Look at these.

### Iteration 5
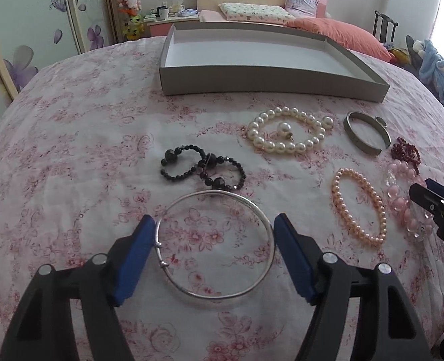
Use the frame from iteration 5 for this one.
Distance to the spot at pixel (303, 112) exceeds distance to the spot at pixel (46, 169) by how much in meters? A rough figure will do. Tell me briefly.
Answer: Looks like 0.06 meters.
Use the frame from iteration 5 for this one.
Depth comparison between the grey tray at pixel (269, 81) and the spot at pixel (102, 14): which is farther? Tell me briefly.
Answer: The spot at pixel (102, 14) sits farther back.

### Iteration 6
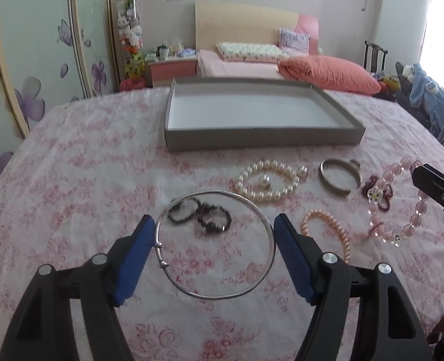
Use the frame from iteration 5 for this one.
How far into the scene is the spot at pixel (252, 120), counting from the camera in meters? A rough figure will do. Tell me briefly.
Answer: It's about 0.19 meters away.
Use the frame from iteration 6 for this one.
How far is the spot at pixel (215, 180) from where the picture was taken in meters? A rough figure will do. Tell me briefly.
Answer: I'd estimate 0.24 meters.

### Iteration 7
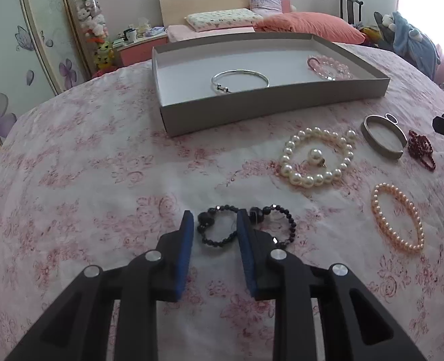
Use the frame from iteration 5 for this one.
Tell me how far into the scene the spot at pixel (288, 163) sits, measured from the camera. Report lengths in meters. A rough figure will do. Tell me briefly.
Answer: That's 0.16 meters.
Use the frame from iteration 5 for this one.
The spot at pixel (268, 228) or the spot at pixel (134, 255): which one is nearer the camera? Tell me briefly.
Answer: Going with the spot at pixel (134, 255).
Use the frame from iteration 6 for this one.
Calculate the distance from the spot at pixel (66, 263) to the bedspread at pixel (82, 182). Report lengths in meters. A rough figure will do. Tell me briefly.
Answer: Just about 0.11 meters.
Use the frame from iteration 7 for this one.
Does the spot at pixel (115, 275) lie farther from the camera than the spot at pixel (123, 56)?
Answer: Nope.
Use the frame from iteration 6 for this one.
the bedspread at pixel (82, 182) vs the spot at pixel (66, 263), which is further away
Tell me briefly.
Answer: The bedspread at pixel (82, 182) lies farther out.
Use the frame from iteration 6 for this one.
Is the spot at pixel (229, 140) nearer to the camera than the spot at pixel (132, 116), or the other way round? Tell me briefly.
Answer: Closer: the spot at pixel (229, 140)
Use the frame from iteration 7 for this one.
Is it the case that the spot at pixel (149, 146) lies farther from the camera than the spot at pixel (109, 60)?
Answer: Nope.
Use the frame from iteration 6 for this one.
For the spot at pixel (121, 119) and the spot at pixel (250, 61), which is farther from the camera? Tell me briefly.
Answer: I'd go with the spot at pixel (250, 61).
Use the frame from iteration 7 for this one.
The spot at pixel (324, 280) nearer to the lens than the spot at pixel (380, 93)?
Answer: Yep.
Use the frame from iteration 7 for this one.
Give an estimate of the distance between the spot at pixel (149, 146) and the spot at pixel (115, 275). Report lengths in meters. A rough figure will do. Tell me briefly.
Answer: Estimated: 0.14 meters.
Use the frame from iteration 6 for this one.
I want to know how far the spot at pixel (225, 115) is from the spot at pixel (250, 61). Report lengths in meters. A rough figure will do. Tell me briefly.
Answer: approx 1.63 meters
